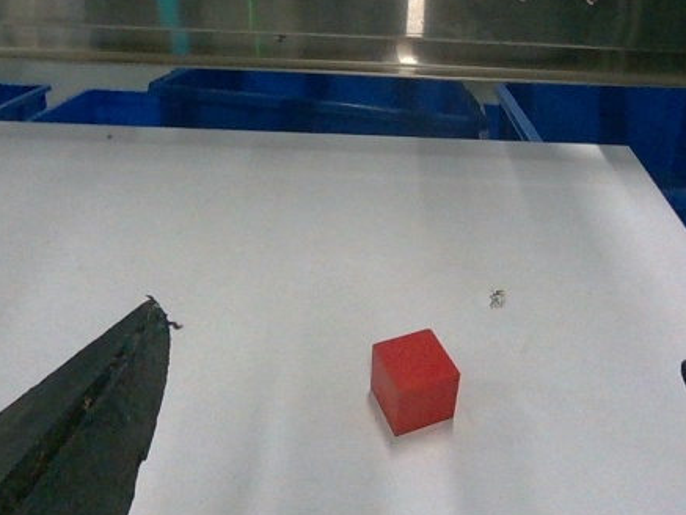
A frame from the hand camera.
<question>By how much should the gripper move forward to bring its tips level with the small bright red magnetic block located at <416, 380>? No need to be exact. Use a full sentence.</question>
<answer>The gripper's remaining advance to be level with the small bright red magnetic block located at <416, 380> is 6in.</answer>
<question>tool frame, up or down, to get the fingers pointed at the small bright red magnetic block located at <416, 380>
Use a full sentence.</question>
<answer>To aim directly at the small bright red magnetic block located at <416, 380>, the end effector must shift, in its own frame, down.</answer>
